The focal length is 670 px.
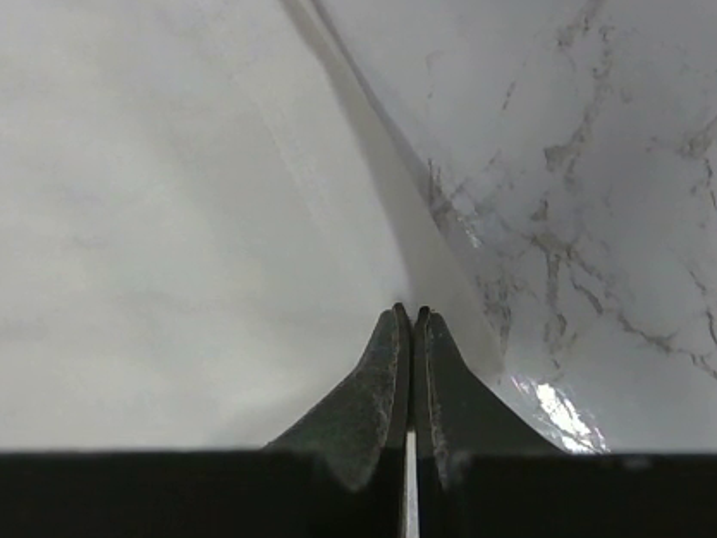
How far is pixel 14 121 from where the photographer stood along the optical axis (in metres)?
0.20

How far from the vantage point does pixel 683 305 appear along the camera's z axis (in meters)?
0.13

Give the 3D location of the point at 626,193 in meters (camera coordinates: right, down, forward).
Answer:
(0.055, -0.015, 0.132)

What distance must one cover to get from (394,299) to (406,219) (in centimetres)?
2.1

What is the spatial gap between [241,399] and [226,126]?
0.08 metres

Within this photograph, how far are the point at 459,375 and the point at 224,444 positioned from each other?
0.12 meters

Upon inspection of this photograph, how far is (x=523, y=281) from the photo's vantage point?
148 millimetres

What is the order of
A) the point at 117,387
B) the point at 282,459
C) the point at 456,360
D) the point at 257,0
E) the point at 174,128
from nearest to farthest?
the point at 282,459 < the point at 456,360 < the point at 257,0 < the point at 174,128 < the point at 117,387

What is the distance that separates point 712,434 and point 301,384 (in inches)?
3.95

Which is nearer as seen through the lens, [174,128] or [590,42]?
[590,42]

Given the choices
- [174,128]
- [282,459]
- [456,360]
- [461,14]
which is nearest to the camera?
[282,459]

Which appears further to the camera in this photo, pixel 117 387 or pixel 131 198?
pixel 117 387

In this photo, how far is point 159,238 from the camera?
0.630ft

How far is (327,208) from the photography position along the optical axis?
165 mm

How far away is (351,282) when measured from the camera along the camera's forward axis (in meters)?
0.17

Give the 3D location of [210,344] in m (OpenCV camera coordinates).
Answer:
(-0.041, 0.021, 0.194)

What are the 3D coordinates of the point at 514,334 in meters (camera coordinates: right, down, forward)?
(0.036, 0.015, 0.152)

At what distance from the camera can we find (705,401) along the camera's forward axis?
0.448 feet

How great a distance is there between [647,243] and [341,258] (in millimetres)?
72

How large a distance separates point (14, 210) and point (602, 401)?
18.0 centimetres

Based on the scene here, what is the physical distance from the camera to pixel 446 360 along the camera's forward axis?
11.2 centimetres

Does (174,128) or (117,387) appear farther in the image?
(117,387)

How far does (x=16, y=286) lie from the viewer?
22.5 centimetres
